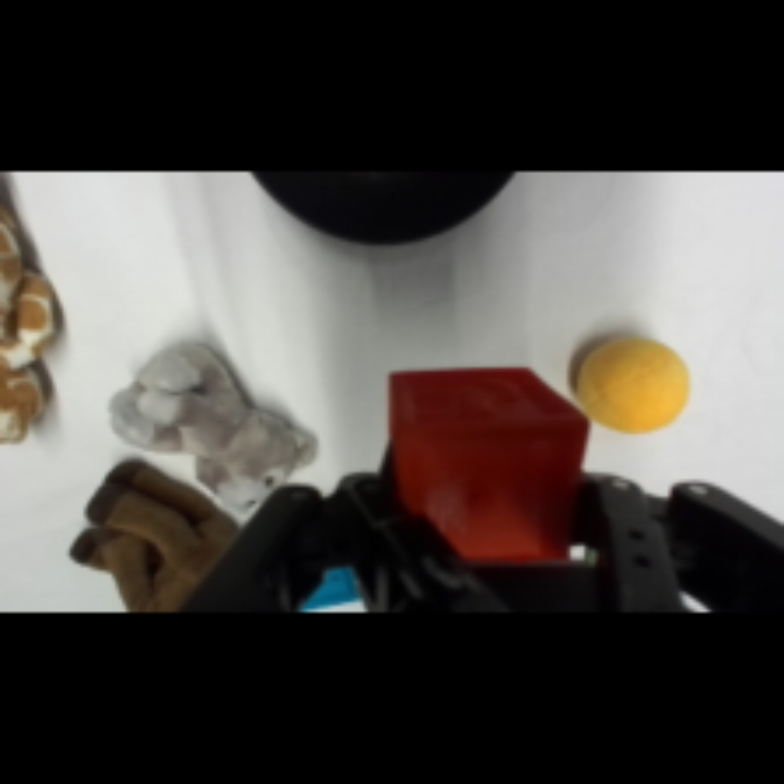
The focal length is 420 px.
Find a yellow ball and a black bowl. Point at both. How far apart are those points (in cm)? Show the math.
Yellow ball: at (631, 386), depth: about 28.5 cm
Black bowl: at (376, 208), depth: about 27.0 cm
Difference across the image: about 20.6 cm
Depth difference = 28.5 - 27.0 = 1.5 cm
Straight-line distance = sqrt(difference across the image^2 + depth difference^2) = sqrt(20.6^2 + 1.5^2) = 20.7 cm
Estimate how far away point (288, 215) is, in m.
0.297
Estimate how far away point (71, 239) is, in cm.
29.9
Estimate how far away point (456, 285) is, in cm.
31.3
